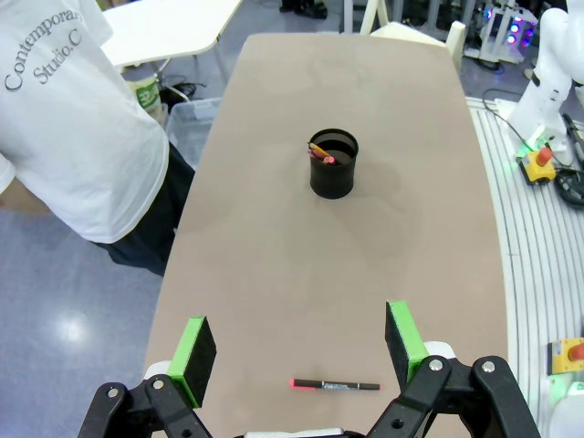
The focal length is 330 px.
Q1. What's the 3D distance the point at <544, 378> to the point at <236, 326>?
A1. It's about 25.9 in.

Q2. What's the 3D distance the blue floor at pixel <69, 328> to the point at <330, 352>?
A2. It's about 64.7 in.

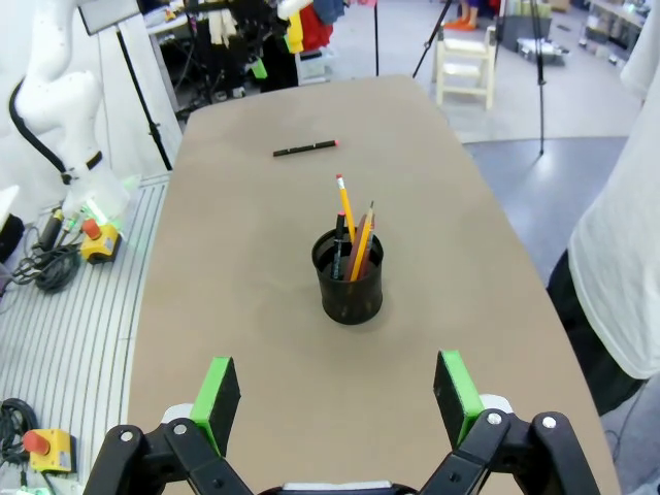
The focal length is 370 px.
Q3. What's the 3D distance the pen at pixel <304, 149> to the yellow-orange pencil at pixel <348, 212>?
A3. It's about 13.4 in.

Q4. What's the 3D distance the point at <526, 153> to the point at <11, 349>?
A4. It's about 106.3 in.

